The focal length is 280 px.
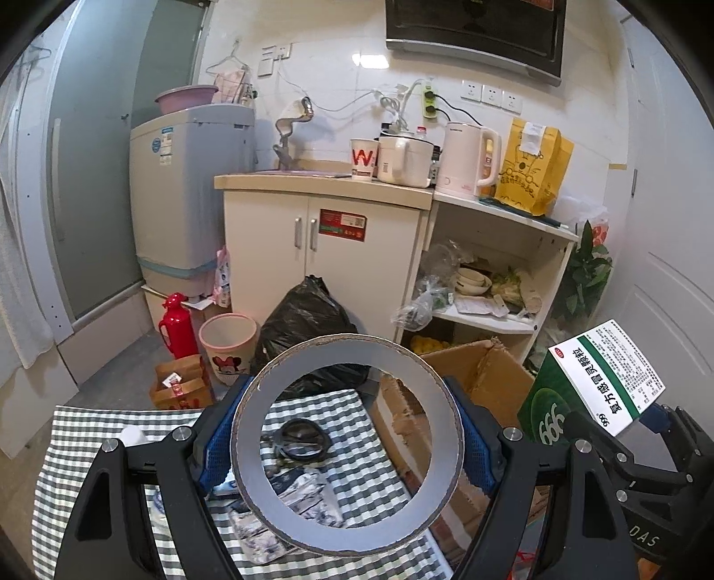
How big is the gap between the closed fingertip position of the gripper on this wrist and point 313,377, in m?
0.737

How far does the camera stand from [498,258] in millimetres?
1036

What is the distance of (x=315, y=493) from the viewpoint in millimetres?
250

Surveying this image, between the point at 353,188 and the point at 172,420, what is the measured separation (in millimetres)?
690

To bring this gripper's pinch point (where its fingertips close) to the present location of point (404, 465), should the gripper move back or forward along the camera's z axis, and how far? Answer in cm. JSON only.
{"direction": "forward", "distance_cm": 17.1}

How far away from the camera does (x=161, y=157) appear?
735 millimetres

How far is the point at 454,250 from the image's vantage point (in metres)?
0.852

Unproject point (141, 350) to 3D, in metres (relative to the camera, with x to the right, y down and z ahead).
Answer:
(-1.060, 0.225, 1.126)

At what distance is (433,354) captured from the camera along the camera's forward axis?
0.382m

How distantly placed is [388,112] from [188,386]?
1241mm

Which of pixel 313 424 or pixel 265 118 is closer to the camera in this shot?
pixel 313 424

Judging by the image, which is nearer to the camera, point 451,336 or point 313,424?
point 313,424

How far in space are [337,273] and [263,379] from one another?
0.787 m

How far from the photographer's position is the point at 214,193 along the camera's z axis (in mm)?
918

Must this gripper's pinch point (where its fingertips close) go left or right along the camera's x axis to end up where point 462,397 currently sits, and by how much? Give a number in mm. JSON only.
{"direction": "right", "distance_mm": 44}

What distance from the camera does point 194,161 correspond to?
781mm

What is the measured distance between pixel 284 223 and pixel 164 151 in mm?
564

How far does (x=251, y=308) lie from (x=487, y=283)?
92.8 cm

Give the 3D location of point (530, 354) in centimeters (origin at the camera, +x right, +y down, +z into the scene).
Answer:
(79.6, 20.5, 98.6)

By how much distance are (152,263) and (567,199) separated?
1712 mm

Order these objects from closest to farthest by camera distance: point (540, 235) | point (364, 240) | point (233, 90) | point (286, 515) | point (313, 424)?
point (286, 515), point (313, 424), point (364, 240), point (540, 235), point (233, 90)

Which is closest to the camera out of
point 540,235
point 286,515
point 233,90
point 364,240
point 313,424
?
point 286,515

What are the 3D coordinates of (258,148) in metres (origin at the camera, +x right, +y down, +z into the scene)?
(-0.436, -0.780, 1.153)

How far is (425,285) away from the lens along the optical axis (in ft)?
2.752

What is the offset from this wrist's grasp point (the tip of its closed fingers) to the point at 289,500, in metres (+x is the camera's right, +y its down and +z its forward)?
(-0.060, 0.170, 0.104)

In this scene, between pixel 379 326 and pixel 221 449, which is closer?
pixel 221 449

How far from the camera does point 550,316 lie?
2.985 feet
